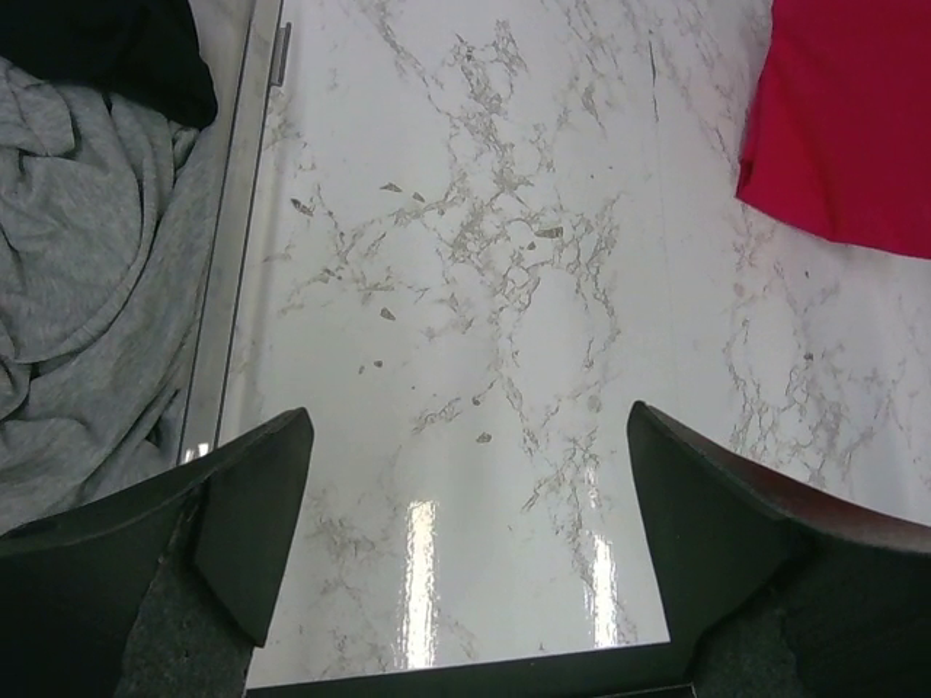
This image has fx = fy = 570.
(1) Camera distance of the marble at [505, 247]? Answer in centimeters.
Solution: 42.0 cm
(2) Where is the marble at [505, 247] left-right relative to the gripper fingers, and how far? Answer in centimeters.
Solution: 2.6 cm right
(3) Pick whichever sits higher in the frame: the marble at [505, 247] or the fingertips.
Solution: the marble at [505, 247]
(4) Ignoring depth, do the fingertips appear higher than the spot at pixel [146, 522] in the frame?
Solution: yes
